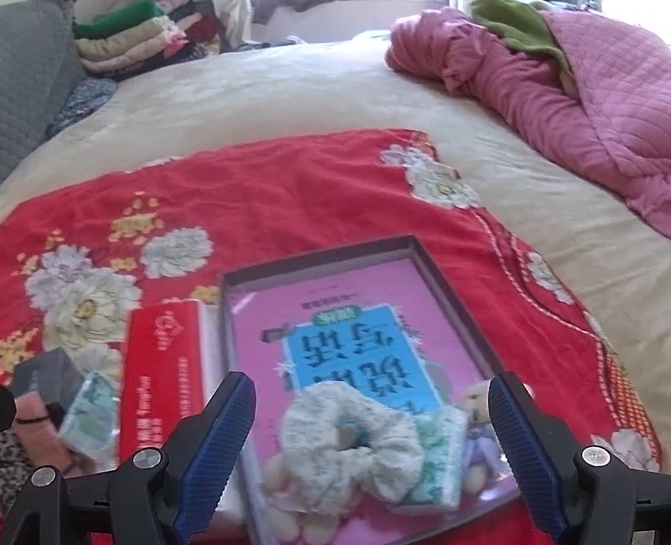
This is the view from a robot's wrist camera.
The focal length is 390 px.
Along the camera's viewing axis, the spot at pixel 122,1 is 186.0 centimeters out.
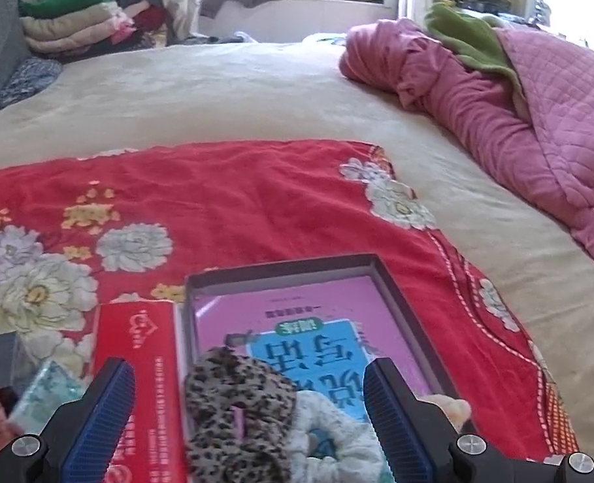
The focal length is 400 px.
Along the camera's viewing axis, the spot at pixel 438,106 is 92.3 centimeters out.
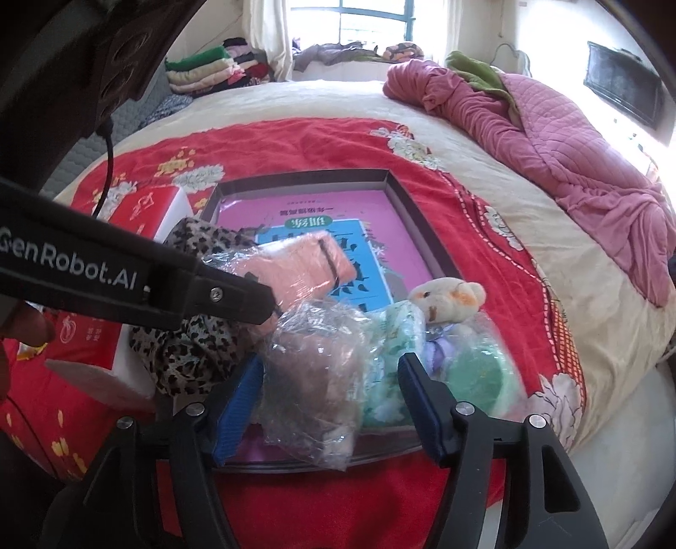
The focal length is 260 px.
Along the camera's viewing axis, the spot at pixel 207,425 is 6.8 centimeters out.
